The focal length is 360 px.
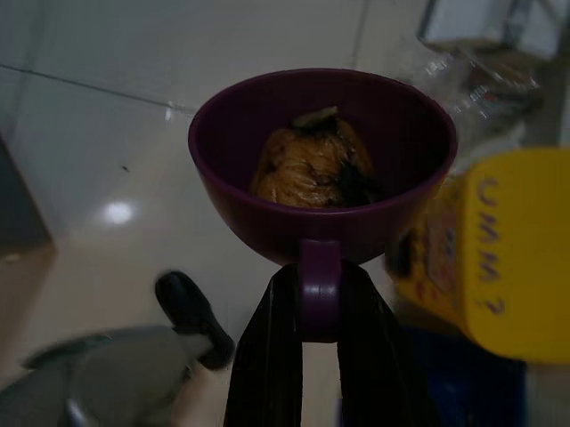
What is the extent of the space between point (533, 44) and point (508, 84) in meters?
0.06

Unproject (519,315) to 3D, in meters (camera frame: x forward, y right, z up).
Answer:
(0.334, 0.228, -0.102)

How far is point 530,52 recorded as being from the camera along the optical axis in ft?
1.70

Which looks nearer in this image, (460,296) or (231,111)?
(231,111)

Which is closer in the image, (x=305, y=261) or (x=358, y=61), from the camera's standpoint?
(x=305, y=261)

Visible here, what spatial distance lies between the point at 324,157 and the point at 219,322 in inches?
21.76

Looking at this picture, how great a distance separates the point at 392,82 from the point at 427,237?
1.190 feet

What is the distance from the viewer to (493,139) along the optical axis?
610 millimetres

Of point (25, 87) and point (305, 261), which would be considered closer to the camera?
point (305, 261)

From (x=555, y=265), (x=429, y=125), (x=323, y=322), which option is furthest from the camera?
(x=555, y=265)

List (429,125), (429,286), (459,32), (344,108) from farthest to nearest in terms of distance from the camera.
(459,32)
(429,286)
(344,108)
(429,125)

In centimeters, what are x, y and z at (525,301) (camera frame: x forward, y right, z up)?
(33.5, 23.4, -8.9)

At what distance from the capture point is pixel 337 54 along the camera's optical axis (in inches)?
25.05

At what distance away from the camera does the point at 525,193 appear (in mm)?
343

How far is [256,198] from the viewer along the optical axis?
0.320 ft

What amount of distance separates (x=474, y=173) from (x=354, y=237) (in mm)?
303

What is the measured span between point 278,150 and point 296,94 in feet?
0.11

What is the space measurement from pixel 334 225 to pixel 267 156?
0.215ft

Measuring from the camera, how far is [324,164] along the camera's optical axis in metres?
0.14

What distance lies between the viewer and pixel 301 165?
0.469 ft

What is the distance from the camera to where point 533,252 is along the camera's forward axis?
1.111 feet

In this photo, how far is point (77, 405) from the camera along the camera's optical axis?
0.904 ft

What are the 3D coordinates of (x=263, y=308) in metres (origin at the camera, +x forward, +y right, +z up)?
(0.088, -0.005, -0.025)
